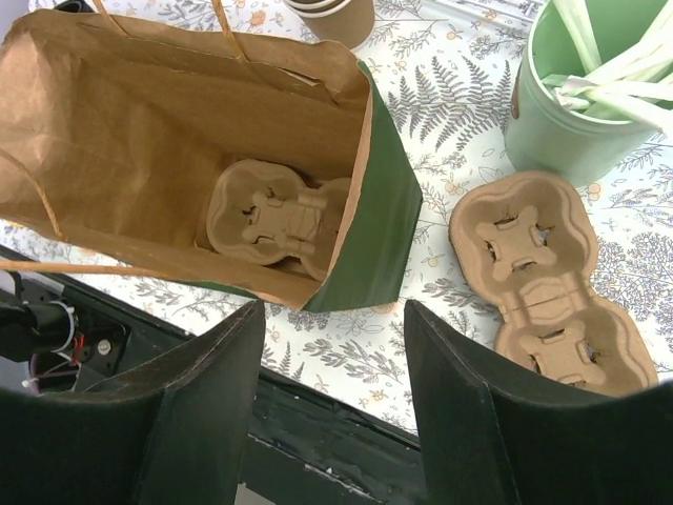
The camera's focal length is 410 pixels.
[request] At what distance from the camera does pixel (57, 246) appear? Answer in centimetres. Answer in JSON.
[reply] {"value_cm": 57}
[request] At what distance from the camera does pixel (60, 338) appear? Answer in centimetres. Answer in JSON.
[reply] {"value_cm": 51}
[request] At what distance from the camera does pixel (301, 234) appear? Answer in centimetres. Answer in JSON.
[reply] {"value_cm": 41}
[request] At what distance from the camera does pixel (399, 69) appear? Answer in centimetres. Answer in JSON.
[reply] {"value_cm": 44}
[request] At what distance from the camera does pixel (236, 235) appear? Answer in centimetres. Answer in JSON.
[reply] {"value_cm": 46}
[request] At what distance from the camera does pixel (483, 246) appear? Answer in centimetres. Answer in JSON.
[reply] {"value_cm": 37}
